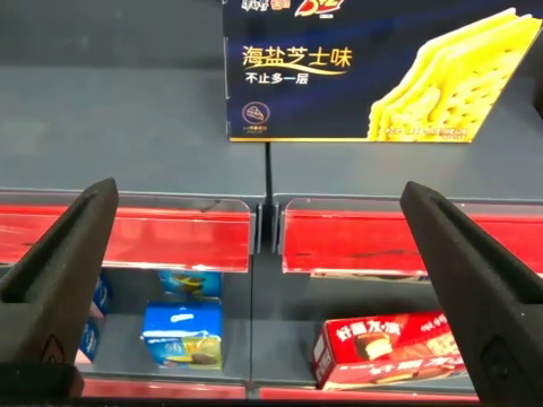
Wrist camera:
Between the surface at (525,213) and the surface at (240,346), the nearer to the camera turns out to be the surface at (525,213).
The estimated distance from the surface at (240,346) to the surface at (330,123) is 18 in.
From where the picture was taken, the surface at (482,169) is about 10 in away.
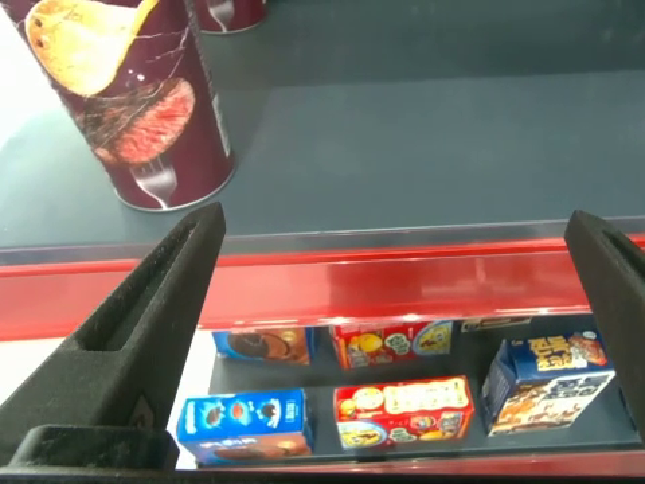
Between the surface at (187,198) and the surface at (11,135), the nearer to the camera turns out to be the surface at (187,198).
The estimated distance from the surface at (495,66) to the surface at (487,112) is 2 in.
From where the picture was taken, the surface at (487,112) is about 10 in away.
